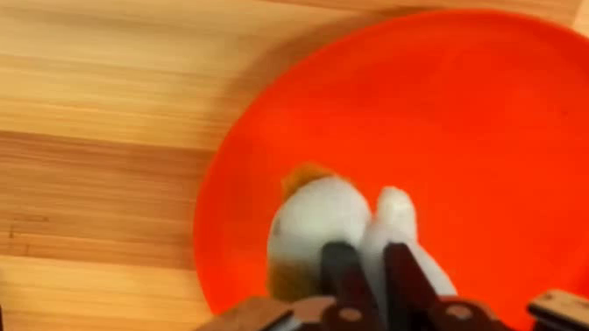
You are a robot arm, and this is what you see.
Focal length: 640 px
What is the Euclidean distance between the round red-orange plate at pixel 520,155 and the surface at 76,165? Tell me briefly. approx 0.179 metres
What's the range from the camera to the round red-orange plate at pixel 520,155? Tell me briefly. 0.265 metres, roughly.
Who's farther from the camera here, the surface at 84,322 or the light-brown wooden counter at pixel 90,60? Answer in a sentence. That's the surface at 84,322.
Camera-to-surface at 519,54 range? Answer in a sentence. I'd estimate 0.240 metres.
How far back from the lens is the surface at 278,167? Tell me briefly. About 0.259 metres from the camera.
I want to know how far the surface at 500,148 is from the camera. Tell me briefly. About 0.264 metres from the camera.
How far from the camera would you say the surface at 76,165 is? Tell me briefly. 0.257 metres.
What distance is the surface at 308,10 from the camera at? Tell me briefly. About 0.234 metres from the camera.
